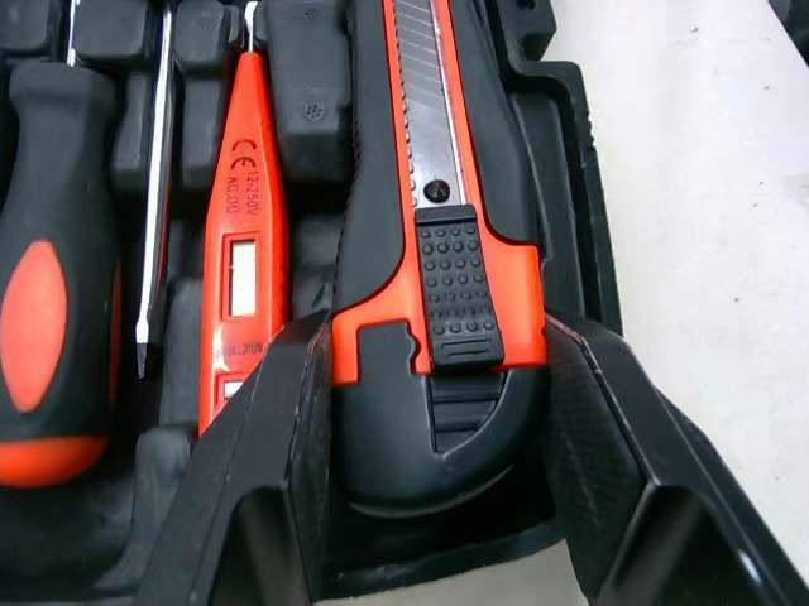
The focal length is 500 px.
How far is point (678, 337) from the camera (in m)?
0.130
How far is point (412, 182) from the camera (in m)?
0.095
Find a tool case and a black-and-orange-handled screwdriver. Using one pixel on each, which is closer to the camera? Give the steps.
Tool case: pixel (234, 516), depth ≈ 5.4 cm
Black-and-orange-handled screwdriver: pixel (245, 283), depth ≈ 10.6 cm
Depths: 5.4 < 10.6
Closer: tool case
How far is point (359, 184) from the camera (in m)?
0.096
